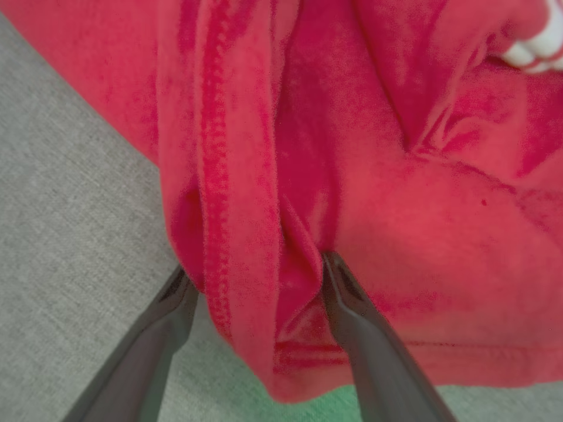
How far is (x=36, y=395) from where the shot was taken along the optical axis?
0.351 ft

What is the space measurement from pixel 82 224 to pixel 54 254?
17 millimetres

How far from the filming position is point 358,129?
10.1cm

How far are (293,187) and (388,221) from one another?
36 mm

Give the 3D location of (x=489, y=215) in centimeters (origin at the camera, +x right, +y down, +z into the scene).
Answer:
(7.2, 0.2, 10.6)

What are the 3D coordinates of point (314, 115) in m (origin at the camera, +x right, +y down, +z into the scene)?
(0.011, -0.033, 0.101)

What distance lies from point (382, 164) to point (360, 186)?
0.033ft

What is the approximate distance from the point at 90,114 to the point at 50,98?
0.054 ft

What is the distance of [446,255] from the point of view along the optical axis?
4.18 inches

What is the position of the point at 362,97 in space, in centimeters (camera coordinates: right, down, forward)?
(2.7, -3.8, 10.0)

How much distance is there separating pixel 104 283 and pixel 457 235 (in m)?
0.132

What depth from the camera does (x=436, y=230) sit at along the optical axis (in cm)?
10.6

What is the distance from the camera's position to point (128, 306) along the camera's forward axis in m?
0.109

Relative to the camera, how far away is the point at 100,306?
10.8cm

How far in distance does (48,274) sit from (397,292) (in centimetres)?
13.5

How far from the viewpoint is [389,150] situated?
0.337ft

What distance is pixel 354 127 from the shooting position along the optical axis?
0.101m

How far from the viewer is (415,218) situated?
10.6 centimetres
